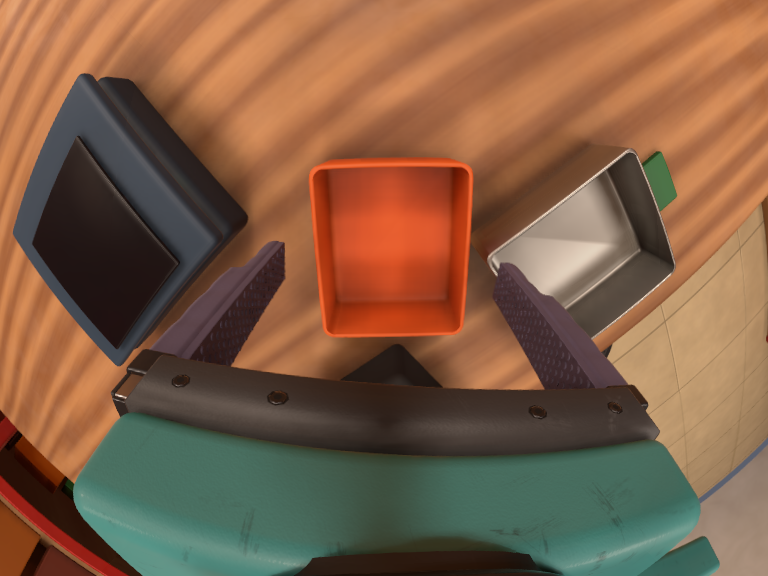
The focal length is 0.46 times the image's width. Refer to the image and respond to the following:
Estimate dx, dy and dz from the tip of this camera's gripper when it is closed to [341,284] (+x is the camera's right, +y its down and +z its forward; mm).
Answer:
(-40, 8, 80)

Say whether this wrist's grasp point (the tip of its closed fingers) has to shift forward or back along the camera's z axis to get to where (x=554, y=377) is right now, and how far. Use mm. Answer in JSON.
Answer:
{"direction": "back", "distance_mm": 81}

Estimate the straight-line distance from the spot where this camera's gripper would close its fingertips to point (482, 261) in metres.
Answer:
0.107

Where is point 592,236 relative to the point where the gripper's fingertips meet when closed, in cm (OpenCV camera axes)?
(17.8, -3.4, 6.0)

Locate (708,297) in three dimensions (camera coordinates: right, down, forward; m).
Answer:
(1.569, 0.046, 1.186)

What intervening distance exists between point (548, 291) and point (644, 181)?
0.129m

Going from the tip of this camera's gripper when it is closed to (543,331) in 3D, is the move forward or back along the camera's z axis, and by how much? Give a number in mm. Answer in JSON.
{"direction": "back", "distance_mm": 66}

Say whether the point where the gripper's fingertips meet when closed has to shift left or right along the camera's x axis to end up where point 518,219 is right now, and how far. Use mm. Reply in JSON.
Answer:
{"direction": "right", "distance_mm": 89}

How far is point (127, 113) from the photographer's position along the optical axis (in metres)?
0.188

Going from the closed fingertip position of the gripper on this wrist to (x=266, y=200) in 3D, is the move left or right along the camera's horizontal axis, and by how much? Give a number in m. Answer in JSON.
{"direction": "left", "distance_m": 0.098}

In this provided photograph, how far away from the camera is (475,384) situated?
33.6 centimetres

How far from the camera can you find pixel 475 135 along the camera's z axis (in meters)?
0.241

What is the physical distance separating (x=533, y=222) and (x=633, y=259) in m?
0.149

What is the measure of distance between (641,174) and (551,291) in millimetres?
131

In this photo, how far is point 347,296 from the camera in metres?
0.293

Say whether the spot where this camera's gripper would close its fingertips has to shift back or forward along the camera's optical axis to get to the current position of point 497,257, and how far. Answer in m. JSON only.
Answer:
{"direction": "forward", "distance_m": 0.070}

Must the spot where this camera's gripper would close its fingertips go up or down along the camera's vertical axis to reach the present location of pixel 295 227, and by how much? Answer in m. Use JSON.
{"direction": "up", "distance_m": 0.037}

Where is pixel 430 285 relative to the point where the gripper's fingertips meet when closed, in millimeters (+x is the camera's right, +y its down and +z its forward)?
(34, 9, 80)

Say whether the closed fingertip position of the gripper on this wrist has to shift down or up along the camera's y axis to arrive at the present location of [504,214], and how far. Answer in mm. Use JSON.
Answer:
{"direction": "up", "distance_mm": 45}

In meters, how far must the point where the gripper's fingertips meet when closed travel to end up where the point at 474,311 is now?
0.124
